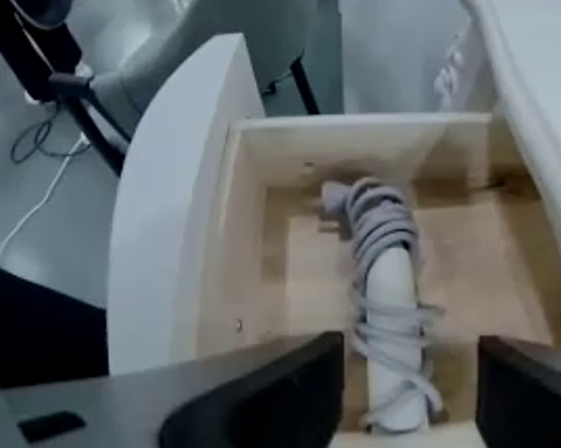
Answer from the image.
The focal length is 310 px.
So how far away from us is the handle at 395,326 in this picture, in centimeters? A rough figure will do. 16
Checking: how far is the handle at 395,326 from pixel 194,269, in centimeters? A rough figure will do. 11
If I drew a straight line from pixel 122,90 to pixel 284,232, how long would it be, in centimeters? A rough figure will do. 30
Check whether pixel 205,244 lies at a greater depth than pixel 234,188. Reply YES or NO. NO
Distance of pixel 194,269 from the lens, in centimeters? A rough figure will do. 16
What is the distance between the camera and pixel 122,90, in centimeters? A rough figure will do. 39
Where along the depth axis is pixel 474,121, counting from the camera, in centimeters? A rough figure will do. 18
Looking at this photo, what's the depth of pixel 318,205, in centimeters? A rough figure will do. 26
